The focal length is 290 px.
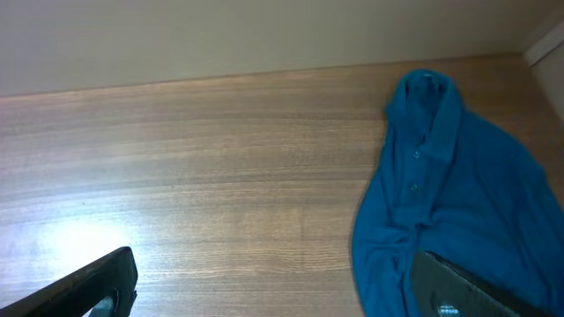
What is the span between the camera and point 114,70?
552 millimetres

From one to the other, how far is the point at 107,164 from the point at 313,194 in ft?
1.234

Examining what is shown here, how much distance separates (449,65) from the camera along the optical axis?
0.580m

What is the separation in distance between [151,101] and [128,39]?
0.416 ft

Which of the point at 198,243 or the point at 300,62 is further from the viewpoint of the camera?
the point at 300,62

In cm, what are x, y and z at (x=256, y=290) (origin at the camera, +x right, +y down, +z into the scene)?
(-3.4, 19.6, 42.2)

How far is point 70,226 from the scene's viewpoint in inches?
18.67

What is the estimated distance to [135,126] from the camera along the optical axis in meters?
0.551

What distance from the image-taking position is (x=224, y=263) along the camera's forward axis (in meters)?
0.440

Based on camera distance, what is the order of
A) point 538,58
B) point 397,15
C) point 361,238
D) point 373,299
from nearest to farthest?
point 373,299 < point 361,238 < point 397,15 < point 538,58

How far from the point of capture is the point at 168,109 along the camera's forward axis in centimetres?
56.4

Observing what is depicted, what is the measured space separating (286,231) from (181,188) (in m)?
0.195

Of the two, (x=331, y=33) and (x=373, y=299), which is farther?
(x=331, y=33)

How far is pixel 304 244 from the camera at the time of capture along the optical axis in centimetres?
44.6

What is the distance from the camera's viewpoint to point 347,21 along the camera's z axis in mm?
481

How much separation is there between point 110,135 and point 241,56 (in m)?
0.294

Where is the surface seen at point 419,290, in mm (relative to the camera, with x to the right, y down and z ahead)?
(45, 42, 90)

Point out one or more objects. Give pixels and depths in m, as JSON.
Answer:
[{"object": "blue garment", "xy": [449, 194], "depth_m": 0.450}]
